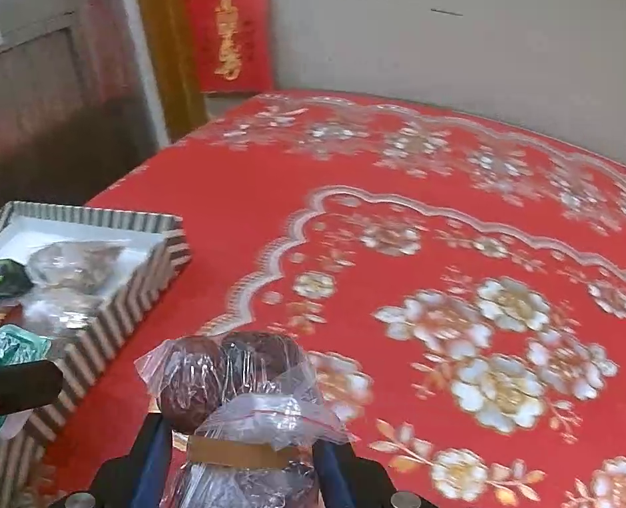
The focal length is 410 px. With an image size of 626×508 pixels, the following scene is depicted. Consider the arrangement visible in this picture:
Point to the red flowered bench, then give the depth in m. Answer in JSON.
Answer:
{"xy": [528, 273], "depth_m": 0.295}

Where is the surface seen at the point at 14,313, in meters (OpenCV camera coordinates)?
(-0.184, 0.032, 0.204)

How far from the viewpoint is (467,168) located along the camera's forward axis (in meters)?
0.431

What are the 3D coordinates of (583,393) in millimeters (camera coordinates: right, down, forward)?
(177, 77, 209)

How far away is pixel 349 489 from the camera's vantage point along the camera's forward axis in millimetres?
79

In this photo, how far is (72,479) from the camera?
16.4 cm

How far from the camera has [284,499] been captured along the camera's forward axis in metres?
0.083

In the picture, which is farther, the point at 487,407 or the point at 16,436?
the point at 487,407

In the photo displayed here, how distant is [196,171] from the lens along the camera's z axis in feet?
1.409

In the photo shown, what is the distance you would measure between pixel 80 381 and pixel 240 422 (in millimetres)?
162

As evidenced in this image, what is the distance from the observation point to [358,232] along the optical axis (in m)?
0.330

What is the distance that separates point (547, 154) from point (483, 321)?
365 millimetres

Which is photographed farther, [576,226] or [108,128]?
[108,128]

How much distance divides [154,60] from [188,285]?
0.558 meters

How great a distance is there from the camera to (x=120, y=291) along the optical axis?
0.745ft

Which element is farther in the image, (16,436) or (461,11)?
(461,11)

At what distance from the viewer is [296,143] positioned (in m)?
0.476
